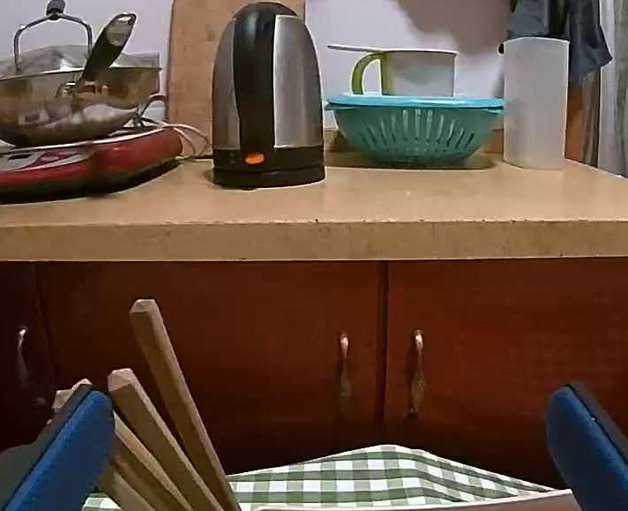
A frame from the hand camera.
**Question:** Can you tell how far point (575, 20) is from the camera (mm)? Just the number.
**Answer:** 863

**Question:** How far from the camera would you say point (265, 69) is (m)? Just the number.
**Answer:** 0.616

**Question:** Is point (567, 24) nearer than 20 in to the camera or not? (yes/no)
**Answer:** no

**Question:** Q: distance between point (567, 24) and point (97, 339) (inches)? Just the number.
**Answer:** 36.6

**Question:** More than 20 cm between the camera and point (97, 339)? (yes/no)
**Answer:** yes

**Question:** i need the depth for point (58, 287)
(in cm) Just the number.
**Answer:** 53.7

